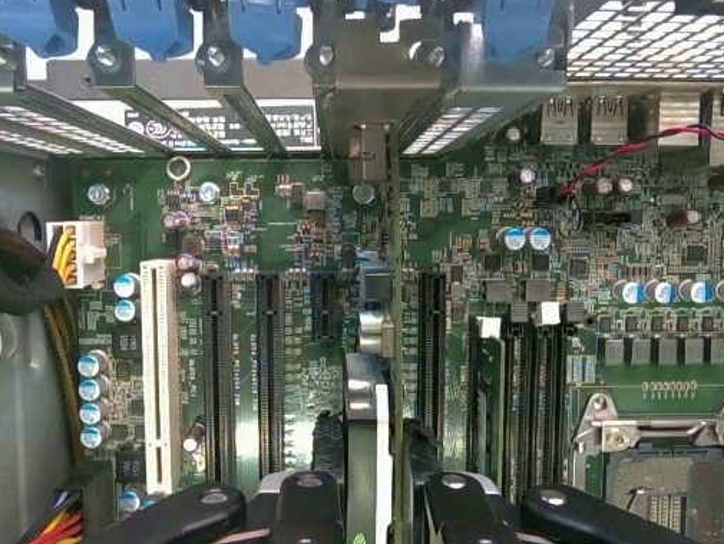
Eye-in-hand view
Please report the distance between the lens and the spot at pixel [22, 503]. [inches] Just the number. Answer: 7.4
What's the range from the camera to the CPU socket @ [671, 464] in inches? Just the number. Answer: 8.9
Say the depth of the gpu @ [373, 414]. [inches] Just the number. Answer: 5.6
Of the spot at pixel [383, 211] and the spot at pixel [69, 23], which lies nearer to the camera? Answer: spot at pixel [69, 23]
